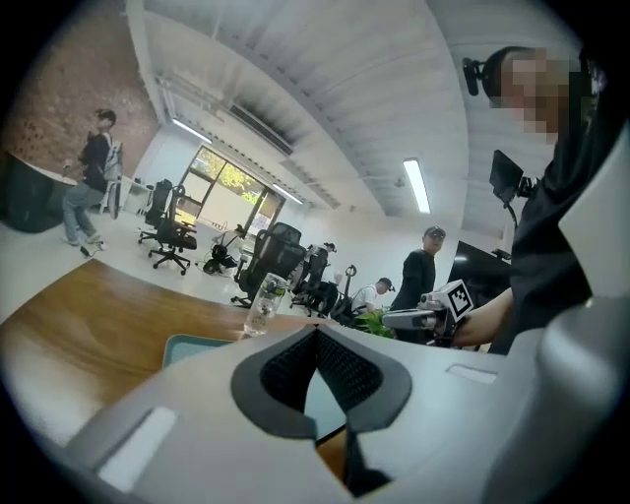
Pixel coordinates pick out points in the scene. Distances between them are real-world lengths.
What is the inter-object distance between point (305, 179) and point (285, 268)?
10.264 feet

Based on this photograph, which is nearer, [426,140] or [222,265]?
[426,140]

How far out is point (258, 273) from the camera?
1389mm

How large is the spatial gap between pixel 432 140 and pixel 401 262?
7.574 ft

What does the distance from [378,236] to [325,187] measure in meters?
1.962

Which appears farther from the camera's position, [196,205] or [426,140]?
[196,205]

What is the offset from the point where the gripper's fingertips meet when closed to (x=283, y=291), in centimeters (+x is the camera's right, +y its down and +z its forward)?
(-8.7, 6.1, 27.3)

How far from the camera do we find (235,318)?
392 mm

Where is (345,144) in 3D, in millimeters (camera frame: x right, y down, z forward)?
(509, -1701, 2084)

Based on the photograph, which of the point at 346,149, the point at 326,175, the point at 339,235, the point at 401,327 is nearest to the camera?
the point at 401,327

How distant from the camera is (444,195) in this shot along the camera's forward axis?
6.613ft

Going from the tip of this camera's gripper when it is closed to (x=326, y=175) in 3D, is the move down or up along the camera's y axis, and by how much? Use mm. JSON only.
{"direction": "up", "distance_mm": 1842}

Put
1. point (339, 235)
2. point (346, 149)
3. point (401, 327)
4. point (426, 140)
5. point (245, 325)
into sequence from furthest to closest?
point (339, 235)
point (346, 149)
point (426, 140)
point (245, 325)
point (401, 327)

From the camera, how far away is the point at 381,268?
122.75 inches

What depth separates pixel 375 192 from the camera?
292.9 centimetres

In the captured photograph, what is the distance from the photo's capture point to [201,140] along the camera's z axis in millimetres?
3158

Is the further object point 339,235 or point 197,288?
point 339,235

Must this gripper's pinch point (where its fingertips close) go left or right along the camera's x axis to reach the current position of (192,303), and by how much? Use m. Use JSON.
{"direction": "left", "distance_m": 0.350}

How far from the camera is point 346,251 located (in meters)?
3.881

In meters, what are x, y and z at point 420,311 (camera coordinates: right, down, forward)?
(0.223, 0.130, 0.256)

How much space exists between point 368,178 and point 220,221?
4.430m

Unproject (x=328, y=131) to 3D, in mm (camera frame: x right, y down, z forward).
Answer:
(215, -1722, 1828)

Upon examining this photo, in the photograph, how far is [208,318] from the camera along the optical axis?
1.053 ft

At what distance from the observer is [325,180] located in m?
3.527

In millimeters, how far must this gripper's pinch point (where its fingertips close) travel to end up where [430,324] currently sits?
268

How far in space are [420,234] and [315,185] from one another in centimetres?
298.5

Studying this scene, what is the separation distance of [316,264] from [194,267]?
202.6 centimetres
